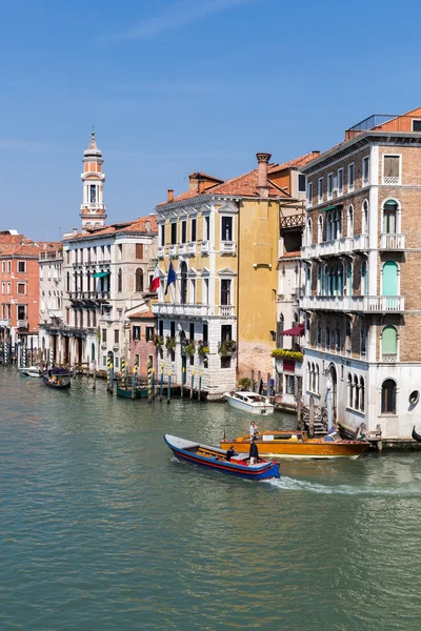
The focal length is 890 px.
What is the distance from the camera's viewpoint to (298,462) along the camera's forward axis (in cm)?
2914

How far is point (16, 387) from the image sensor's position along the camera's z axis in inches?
2103

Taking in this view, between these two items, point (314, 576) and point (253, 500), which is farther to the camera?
point (253, 500)

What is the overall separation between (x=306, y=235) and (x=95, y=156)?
40035 millimetres

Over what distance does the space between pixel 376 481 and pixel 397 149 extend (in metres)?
11.0

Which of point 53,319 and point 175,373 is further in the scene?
point 53,319

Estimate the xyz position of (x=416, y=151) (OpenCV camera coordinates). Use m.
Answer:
(6.87, -5.47, 29.59)

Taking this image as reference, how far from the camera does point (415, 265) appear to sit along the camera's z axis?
29.8 meters

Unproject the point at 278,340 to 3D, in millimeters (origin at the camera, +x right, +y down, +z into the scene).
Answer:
(3424, 1248, 44688)

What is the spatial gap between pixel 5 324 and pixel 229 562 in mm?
60538

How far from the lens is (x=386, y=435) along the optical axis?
29953 mm

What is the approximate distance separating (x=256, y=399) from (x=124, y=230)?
68.9 feet

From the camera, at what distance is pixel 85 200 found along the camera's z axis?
246 ft

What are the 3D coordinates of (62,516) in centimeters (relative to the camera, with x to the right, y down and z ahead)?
(-385, 525, 2306)

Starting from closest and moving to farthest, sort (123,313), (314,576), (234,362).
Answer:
(314,576) → (234,362) → (123,313)

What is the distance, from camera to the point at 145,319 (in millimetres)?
54344

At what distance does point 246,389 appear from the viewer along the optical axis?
44.7m

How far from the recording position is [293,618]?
1669 cm

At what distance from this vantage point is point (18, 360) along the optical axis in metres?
68.8

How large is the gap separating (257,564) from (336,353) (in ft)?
51.3

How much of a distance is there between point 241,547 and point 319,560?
6.25ft

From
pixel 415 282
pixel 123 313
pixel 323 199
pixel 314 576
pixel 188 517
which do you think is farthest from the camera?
pixel 123 313
